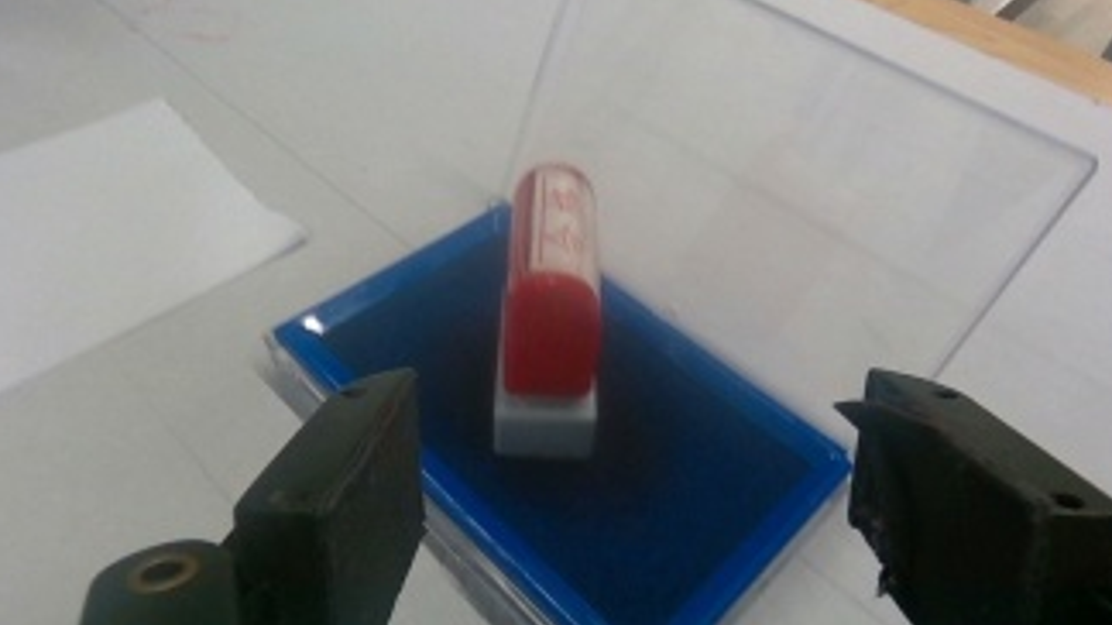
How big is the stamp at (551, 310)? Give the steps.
Actual size ≈ 6.6 cm
Edge pixels: (542, 454), (561, 166)
Size in the image = √((561 − 542)² + (454 − 166)²) = 289 px
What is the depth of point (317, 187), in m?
0.263
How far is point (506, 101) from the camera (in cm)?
30.7
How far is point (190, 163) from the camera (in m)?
0.266
